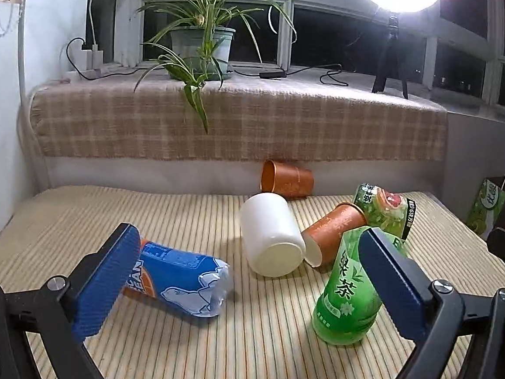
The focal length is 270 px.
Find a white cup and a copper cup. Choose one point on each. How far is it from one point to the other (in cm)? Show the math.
White cup: at (273, 243), depth: about 28.6 cm
Copper cup: at (285, 180), depth: about 47.0 cm
Difference across the image: about 6.5 cm
Depth difference = 47.0 - 28.6 = 18.4 cm
Distance = sqrt(difference across the image^2 + depth difference^2) = sqrt(6.5^2 + 18.4^2) = 19.5 cm
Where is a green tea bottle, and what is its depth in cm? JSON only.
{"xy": [348, 304], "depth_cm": 19.4}
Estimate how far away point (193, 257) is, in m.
0.25
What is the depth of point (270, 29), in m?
1.17
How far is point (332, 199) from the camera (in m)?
0.51
